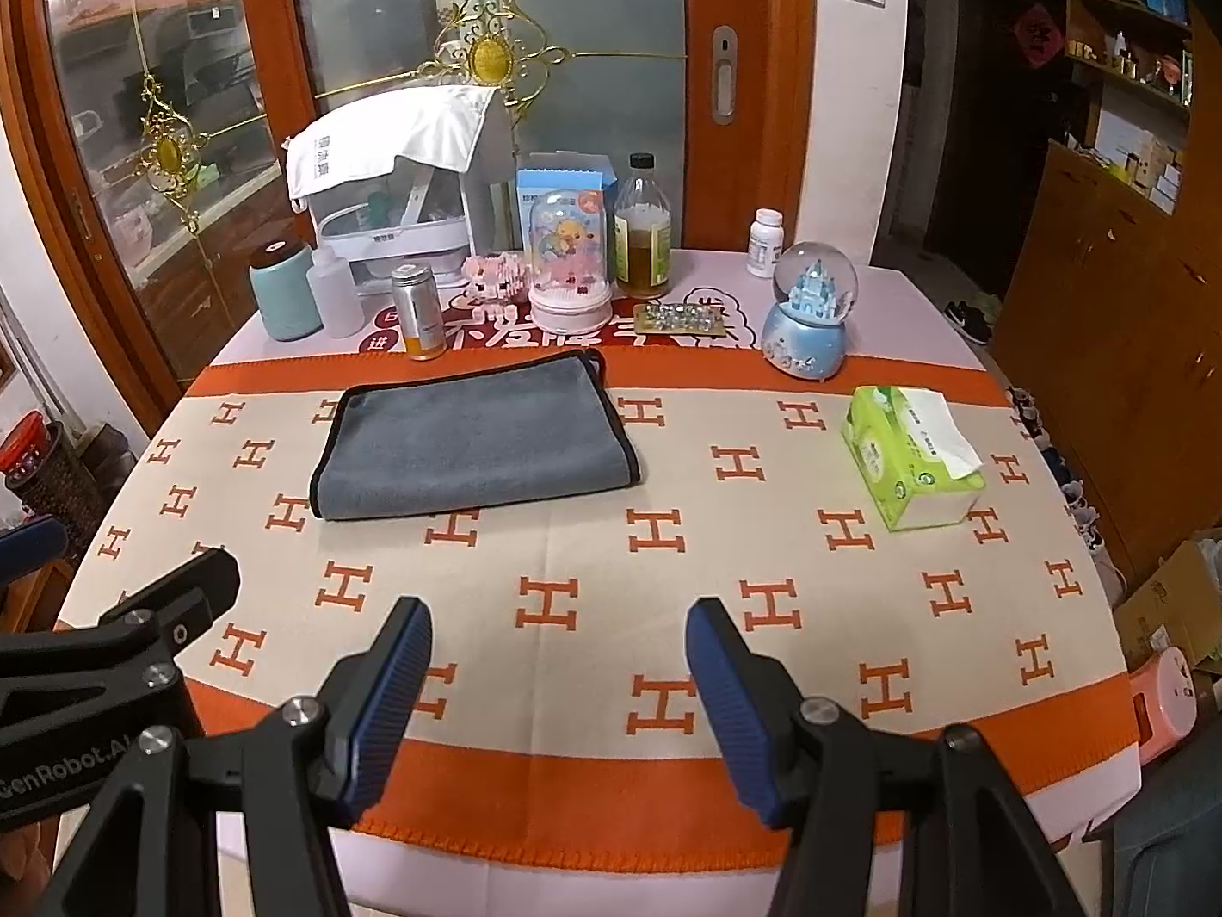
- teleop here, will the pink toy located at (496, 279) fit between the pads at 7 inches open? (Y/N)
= Y
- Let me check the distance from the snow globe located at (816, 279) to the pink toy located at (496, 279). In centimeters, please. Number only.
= 38.8
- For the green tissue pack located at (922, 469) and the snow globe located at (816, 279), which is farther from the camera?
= snow globe
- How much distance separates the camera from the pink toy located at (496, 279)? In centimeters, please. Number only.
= 63.9
